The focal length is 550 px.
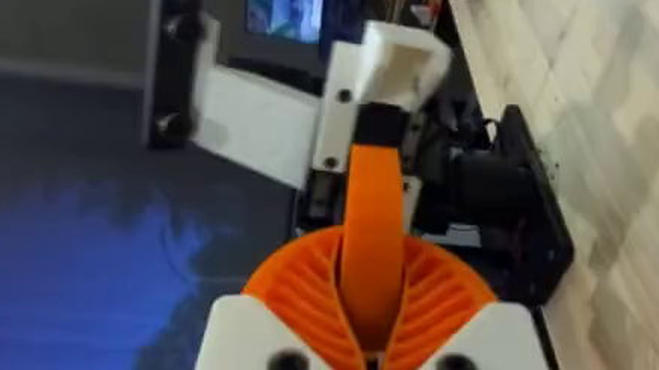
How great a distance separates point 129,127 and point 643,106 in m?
3.150

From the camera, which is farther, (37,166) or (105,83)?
(105,83)

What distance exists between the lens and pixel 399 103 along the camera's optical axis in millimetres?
320

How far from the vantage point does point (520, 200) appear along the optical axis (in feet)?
1.492

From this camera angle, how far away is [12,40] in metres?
3.188

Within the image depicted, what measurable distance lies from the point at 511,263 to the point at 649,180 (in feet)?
0.589

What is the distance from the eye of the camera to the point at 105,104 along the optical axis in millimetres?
3274

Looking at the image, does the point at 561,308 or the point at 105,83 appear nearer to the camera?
the point at 561,308

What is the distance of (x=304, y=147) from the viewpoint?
1.191ft

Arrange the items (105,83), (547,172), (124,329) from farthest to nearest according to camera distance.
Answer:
1. (105,83)
2. (124,329)
3. (547,172)

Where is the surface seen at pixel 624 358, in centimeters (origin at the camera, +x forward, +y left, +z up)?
(32.0, -17.8, -10.5)

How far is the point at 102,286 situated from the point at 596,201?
2.516m

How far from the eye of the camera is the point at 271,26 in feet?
5.823

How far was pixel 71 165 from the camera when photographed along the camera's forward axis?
2.971 m

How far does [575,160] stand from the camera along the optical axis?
408mm

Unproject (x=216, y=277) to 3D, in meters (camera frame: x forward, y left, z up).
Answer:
(2.653, 0.536, -0.443)

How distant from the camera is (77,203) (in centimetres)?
281.5

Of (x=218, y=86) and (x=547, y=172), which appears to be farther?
(x=547, y=172)

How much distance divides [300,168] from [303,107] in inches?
1.55

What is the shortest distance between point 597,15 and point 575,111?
0.227 feet

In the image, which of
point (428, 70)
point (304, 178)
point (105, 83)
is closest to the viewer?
point (428, 70)

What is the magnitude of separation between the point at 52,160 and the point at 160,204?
641mm

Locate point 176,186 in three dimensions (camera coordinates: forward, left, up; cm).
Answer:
(295.7, 80.5, -1.0)
